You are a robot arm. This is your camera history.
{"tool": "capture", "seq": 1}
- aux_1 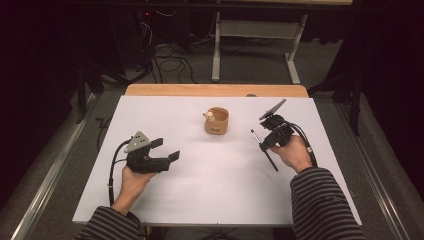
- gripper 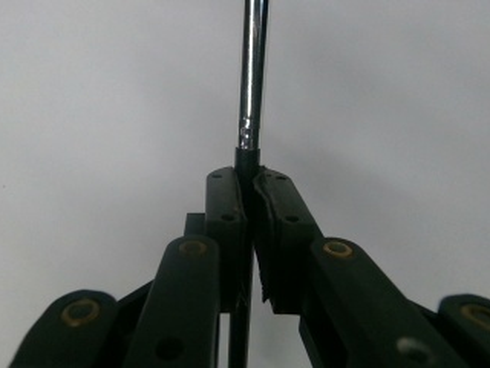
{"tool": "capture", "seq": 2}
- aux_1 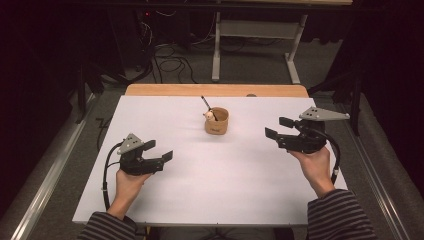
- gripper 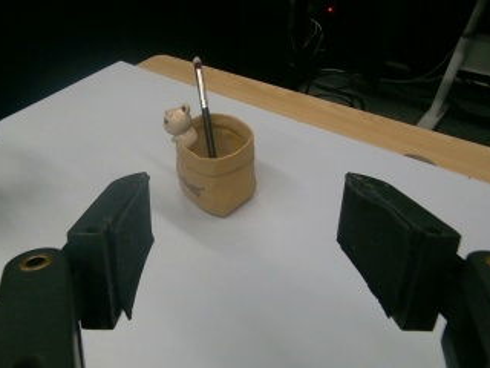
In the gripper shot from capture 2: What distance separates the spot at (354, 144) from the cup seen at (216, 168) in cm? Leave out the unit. 20
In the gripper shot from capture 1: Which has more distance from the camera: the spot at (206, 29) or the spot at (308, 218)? spot at (206, 29)
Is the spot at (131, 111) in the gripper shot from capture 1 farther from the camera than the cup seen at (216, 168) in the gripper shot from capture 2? no
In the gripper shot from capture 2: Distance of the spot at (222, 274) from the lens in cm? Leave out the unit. 29
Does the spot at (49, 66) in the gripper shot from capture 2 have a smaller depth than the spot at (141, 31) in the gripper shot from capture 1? no
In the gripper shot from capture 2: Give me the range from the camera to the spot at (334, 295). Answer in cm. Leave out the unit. 27
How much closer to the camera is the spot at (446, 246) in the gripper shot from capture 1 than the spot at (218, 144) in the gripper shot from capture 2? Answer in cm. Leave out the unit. 21
